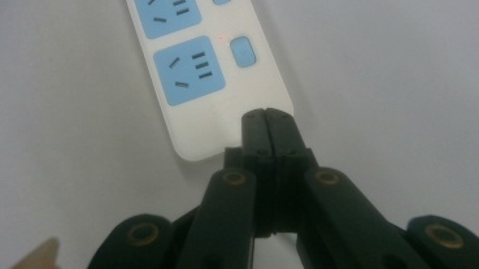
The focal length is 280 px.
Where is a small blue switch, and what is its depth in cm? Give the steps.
Pixel: (240, 46)
Endpoints: (238, 37), (248, 66)
Size in the image = sqrt((248 - 238)^2 + (66 - 37)^2) = 31 px
True size ≈ 1.8 cm
Depth = focal length * true size / size in the image = 280 * 1.8 / 31 = 16.3 cm
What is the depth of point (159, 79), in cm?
16.0
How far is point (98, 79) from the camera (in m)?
0.188
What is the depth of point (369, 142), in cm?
18.5
